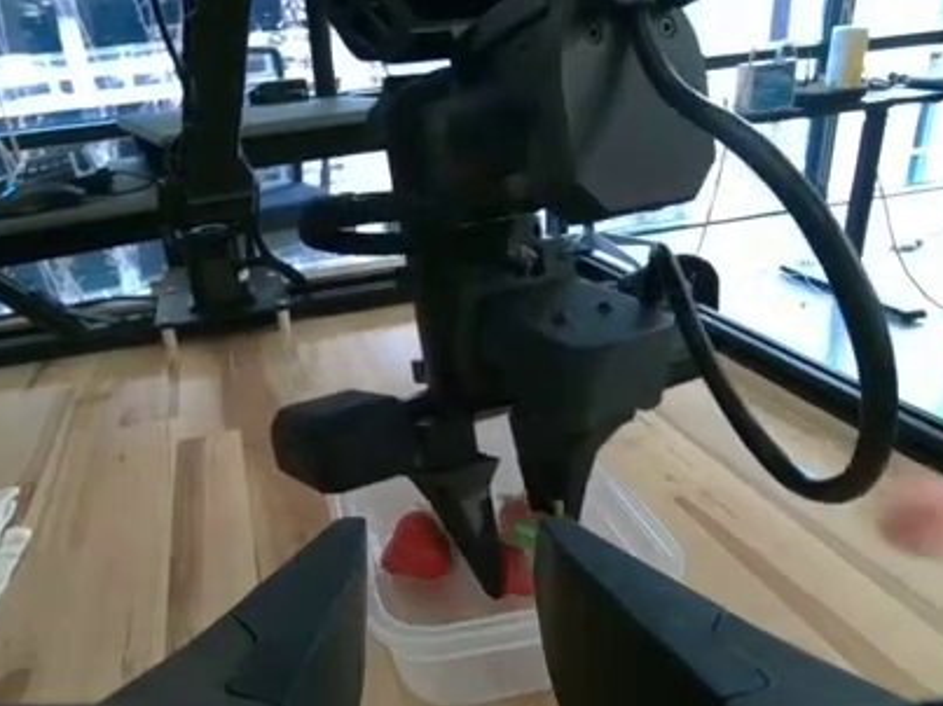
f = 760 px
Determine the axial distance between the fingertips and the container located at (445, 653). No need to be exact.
0.12 m forward.
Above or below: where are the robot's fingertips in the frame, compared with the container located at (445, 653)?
Above.
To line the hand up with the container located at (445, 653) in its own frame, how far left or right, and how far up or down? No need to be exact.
0.01 m right / 0.11 m down.
